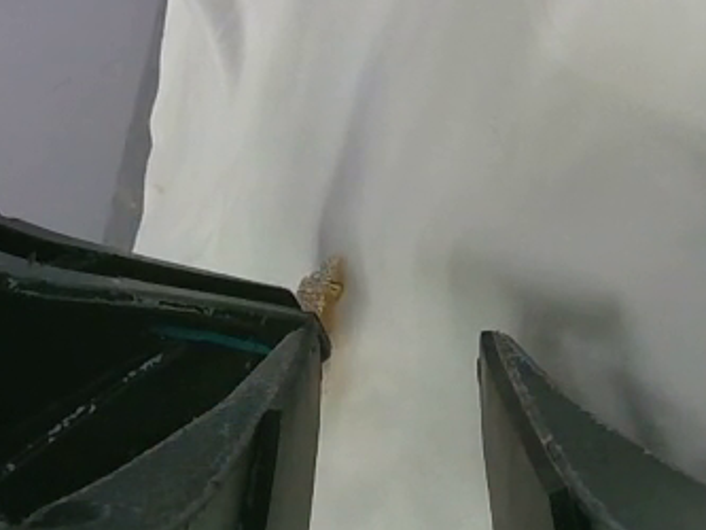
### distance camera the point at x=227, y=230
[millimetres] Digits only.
309

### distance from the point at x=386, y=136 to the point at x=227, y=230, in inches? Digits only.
4.6

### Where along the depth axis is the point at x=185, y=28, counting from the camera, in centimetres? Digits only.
40.9

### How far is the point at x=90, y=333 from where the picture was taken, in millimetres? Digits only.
176

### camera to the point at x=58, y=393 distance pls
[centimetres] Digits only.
17.7

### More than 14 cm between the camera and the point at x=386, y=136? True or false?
True

